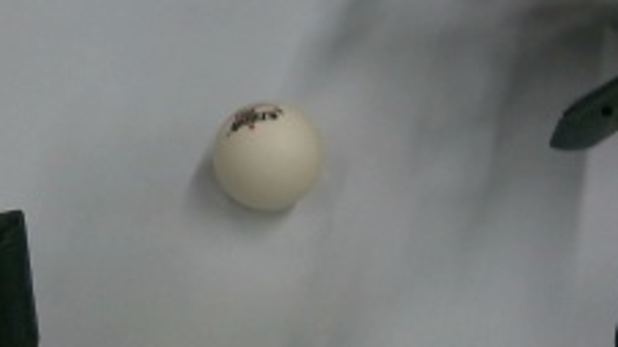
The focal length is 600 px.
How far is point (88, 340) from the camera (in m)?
0.210
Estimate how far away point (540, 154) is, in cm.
25.0
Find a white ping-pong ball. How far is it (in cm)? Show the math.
Position in the image: (266, 157)
Endpoints: (211, 158), (321, 158)
Apparent size = 321 - 211 = 110 px
Real size ≈ 3.9 cm
Depth = focal length * real size / apparent size = 600 * 3.9 / 110 = 21.3 cm
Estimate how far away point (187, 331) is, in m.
0.213
